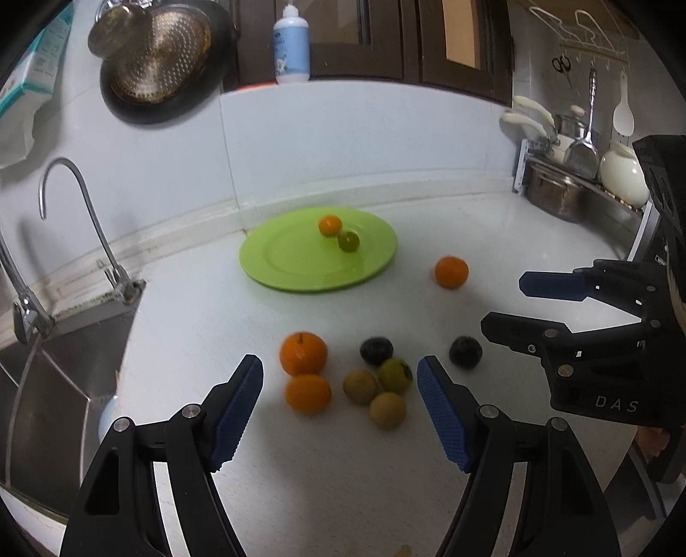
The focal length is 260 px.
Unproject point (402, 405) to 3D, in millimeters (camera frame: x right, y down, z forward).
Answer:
(44, 82, 173)

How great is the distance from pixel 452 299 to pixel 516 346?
0.18m

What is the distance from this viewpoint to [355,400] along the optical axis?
7.33 inches

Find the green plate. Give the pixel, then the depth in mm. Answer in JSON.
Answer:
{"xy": [291, 261], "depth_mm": 344}

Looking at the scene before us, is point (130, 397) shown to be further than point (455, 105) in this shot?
No

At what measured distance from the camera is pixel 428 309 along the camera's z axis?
0.27m

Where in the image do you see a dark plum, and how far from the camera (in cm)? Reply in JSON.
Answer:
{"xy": [376, 351], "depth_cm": 20.8}

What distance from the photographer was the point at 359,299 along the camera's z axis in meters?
0.29

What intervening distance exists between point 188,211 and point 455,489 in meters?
0.51

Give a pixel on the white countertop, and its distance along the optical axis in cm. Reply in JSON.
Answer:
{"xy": [299, 479], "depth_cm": 14.8}

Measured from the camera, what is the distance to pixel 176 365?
0.22m

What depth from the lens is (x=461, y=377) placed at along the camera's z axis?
204 millimetres

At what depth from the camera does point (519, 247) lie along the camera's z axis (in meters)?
0.37

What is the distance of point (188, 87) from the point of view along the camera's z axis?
0.784 ft

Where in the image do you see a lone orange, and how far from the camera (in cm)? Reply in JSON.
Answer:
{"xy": [452, 272], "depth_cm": 28.0}

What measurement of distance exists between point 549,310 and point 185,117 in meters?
0.58

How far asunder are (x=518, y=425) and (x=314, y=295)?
251mm

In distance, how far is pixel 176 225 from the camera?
1.258 ft

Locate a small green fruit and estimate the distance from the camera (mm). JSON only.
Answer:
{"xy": [348, 241], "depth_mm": 342}

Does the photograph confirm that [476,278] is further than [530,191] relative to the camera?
No

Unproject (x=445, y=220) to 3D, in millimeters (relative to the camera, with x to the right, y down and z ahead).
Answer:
(190, -128, 439)

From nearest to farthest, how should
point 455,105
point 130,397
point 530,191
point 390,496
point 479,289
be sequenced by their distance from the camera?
point 390,496 → point 130,397 → point 479,289 → point 455,105 → point 530,191

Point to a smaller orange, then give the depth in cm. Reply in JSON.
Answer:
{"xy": [308, 393], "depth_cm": 17.8}
